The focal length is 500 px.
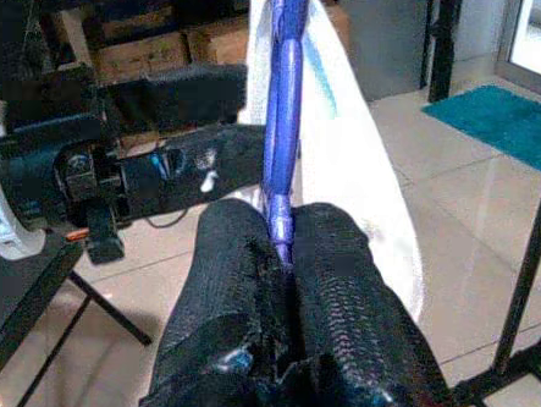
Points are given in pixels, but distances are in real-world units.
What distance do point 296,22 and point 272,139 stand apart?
23 millimetres

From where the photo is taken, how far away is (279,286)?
73mm

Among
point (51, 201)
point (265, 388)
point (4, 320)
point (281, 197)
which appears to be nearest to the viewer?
point (265, 388)

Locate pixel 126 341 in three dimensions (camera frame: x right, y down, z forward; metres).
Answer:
(-0.318, 0.304, 1.090)

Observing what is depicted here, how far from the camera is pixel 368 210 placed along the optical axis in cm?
12.5

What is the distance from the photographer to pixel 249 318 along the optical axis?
0.064 metres

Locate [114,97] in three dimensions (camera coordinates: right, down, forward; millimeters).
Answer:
(-61, -41, 186)

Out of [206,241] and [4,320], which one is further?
[4,320]

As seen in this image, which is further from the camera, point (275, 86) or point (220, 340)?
point (275, 86)

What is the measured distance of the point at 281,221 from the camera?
0.293ft

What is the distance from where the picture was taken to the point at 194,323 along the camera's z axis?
0.064 m

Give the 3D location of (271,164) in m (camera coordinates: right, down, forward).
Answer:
(0.000, -0.008, 0.098)

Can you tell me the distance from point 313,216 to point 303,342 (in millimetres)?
26

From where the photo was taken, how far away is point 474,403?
951 mm

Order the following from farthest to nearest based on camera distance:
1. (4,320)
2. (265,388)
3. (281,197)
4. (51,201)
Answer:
(4,320), (51,201), (281,197), (265,388)

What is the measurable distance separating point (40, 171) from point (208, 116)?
0.244 ft

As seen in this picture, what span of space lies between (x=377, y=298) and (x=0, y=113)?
143 mm

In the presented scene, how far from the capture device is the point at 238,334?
0.202 ft

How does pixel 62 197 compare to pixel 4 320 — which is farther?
pixel 4 320

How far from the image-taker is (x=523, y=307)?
88.0 cm

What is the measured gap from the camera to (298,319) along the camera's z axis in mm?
72

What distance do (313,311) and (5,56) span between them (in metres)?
0.116

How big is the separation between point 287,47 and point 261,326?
0.056m
